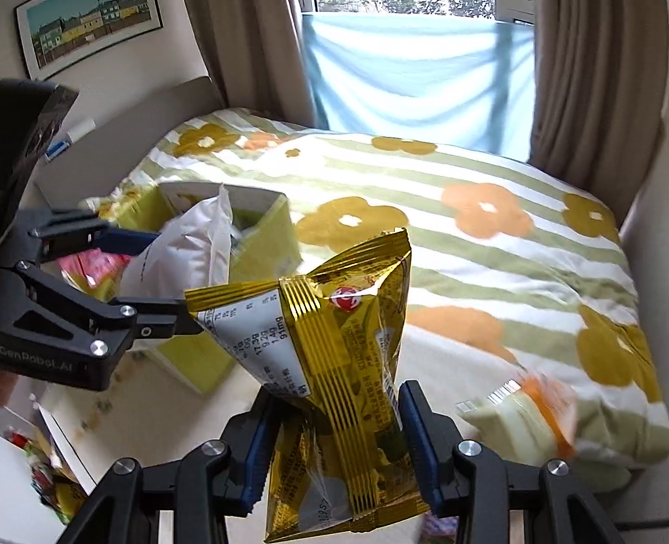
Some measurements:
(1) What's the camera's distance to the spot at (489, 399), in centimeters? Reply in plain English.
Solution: The distance between the lens and the spot at (489, 399) is 28.1 cm.
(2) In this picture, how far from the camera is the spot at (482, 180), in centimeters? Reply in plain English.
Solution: From where the picture was taken, the spot at (482, 180) is about 91.7 cm away.
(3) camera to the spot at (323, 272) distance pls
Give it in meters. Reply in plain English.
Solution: Looking through the camera, the spot at (323, 272) is about 0.105 m away.
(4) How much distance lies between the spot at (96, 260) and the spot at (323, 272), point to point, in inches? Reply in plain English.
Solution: Between the spot at (96, 260) and the spot at (323, 272), the distance is 15.7 in.
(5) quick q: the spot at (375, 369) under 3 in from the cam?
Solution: no
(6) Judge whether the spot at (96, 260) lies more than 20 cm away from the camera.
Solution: yes
